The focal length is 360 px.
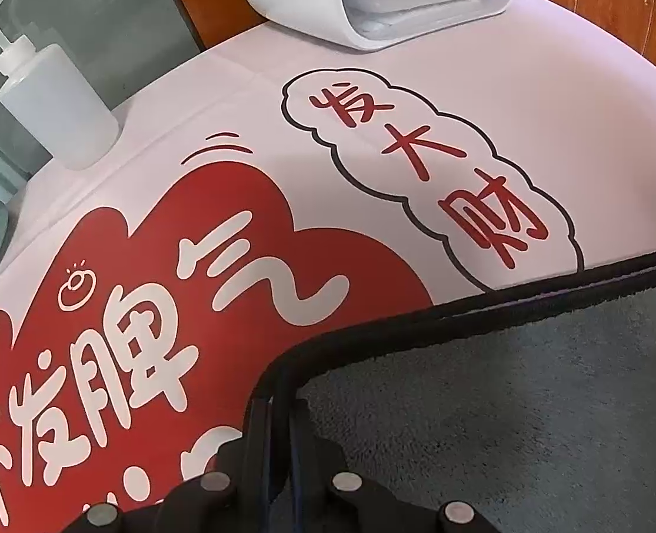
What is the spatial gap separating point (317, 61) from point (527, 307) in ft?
0.765

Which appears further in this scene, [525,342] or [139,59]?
[139,59]

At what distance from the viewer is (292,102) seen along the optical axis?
230 millimetres

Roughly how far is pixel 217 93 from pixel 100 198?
121 mm

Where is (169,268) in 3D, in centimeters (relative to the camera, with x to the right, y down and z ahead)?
(-8.2, 0.0, 17.6)

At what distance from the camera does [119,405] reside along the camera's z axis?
0.142m

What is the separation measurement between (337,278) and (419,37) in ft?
0.795

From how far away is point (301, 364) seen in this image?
128 millimetres

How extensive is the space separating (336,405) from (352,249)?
0.236ft

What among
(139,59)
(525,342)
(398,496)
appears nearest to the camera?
(398,496)

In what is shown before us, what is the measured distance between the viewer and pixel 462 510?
6.1 cm

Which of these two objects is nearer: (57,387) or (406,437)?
(406,437)

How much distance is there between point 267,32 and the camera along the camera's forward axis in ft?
0.998

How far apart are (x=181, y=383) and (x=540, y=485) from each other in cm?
15.2

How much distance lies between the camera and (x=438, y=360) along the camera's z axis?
12.4 centimetres

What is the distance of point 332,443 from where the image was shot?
9.0cm

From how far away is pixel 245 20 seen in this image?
1.053ft

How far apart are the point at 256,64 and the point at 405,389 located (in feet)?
0.901

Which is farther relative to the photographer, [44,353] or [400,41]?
[400,41]

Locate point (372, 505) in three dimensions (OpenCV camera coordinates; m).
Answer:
(0.011, 0.048, 0.062)

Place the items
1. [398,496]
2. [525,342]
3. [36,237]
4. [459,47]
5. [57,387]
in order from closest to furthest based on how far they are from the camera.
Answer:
1. [398,496]
2. [525,342]
3. [57,387]
4. [36,237]
5. [459,47]

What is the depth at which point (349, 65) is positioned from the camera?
246mm

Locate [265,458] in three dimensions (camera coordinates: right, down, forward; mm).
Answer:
(-15, 48, 80)
